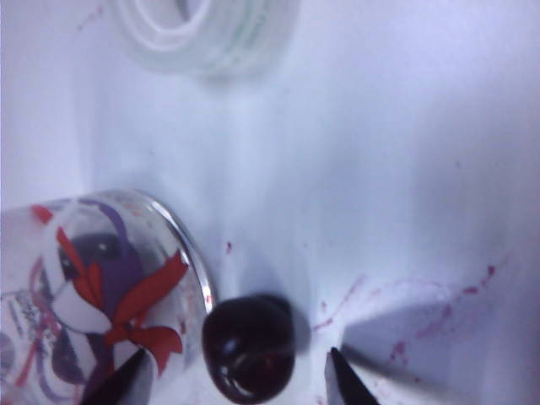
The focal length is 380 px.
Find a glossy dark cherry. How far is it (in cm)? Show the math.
Position in the image: (248, 332)
Edges: (203, 350), (294, 350)
Span in the image = 294 - 203 = 91 px
Real span ≈ 2.4 cm
Depth = focal length × real span / span in the image = 380 × 2.4 / 91 = 10.0 cm
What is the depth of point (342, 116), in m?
0.086
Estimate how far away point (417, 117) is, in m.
0.077
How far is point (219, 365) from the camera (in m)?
0.098
